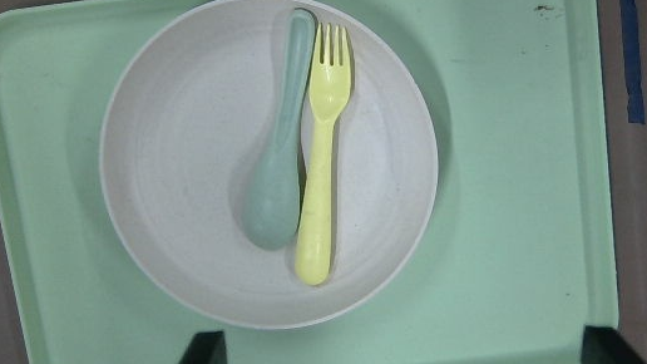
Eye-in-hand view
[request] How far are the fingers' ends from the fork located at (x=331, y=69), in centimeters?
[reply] 20.9
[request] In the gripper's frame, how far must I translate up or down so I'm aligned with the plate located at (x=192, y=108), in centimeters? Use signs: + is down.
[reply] -5.3
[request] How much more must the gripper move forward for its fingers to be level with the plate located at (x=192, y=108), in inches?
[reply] 7.9
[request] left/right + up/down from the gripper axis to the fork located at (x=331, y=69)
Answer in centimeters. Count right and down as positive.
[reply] -2.9, -7.7
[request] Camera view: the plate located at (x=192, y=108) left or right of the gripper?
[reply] left
